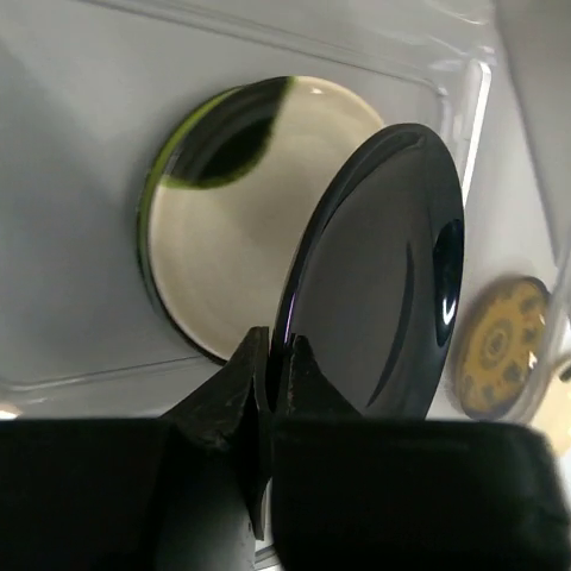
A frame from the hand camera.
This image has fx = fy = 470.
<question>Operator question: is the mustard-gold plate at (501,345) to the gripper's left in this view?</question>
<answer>nope</answer>
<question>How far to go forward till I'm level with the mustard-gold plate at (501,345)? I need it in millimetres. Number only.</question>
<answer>174</answer>
